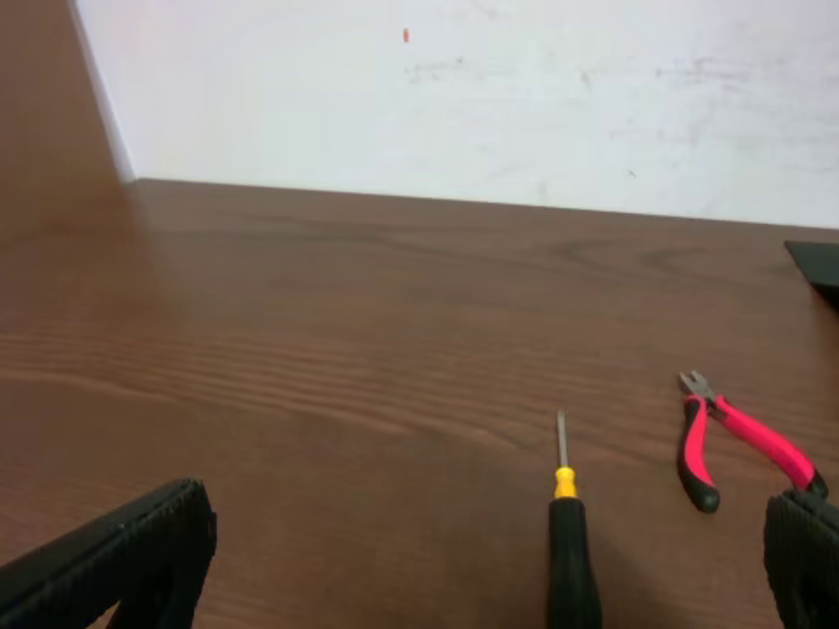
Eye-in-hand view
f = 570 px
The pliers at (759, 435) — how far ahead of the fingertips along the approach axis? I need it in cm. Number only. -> 19.2
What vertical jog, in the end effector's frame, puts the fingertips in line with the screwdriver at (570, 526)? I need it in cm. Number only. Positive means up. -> -13.8
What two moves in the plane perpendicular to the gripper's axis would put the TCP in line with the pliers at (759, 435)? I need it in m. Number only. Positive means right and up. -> [+0.154, -0.134]
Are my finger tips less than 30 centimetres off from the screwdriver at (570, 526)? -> Yes
